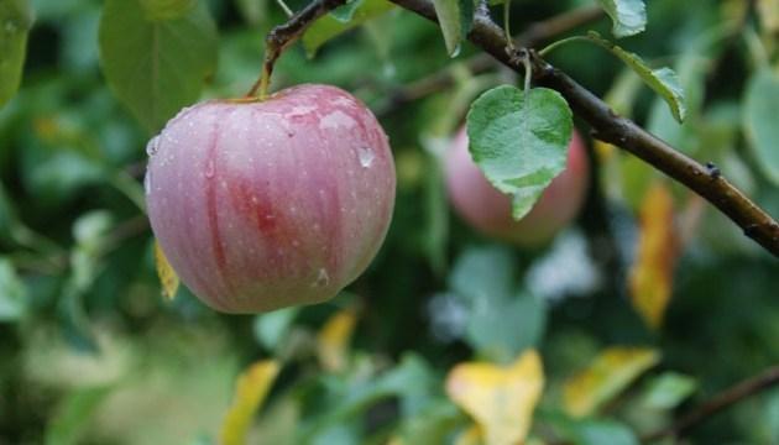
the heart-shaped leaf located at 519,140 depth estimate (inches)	26
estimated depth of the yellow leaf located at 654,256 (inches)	46
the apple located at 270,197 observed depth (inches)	27
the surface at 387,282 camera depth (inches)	63
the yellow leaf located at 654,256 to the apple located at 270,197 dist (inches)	21
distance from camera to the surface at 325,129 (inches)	27
